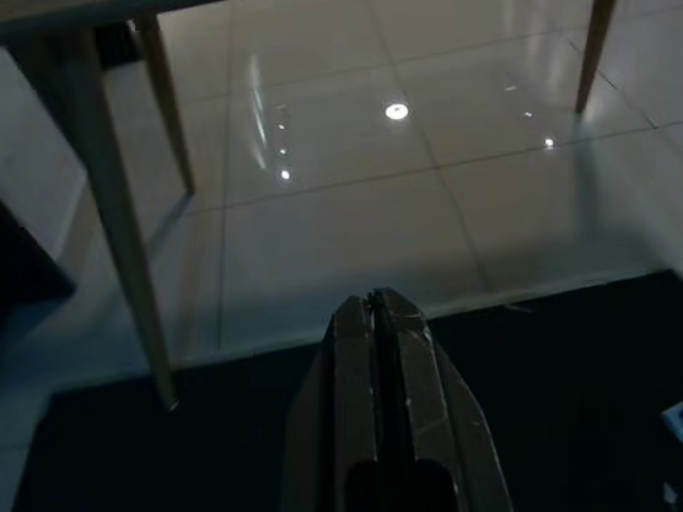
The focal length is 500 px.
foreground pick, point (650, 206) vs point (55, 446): point (55, 446)
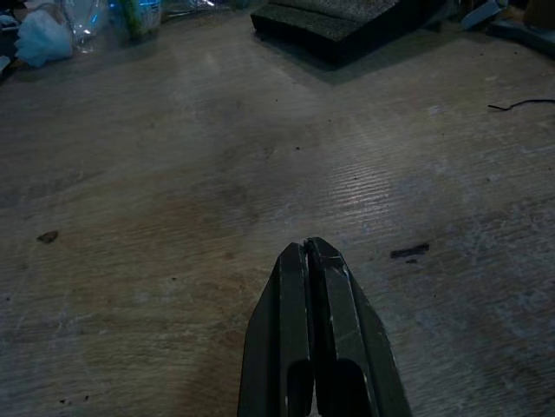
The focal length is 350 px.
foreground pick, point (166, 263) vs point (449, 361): point (449, 361)
